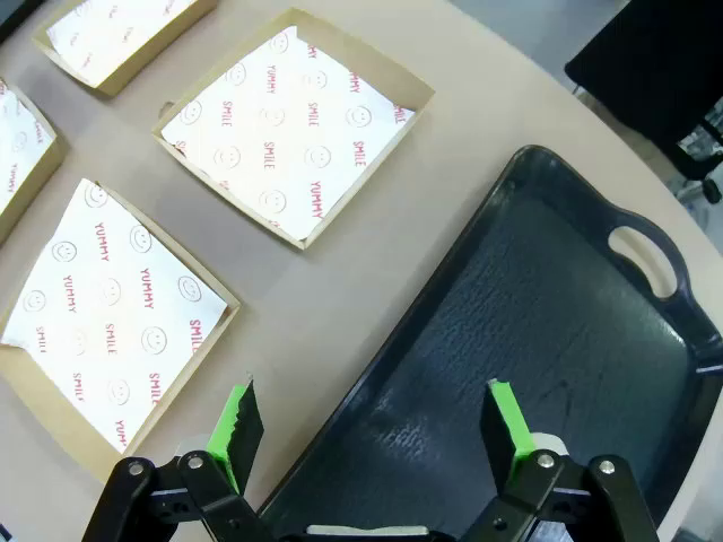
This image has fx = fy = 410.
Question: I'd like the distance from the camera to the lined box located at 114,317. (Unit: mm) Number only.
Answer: 228

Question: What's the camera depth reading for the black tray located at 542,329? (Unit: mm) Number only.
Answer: 265

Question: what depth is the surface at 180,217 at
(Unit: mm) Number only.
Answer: 247

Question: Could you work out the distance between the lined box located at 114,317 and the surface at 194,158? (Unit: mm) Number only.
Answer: 119

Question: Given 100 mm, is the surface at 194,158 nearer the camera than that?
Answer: No

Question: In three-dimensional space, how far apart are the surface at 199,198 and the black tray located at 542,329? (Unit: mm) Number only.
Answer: 248

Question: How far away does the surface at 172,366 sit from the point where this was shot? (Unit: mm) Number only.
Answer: 229

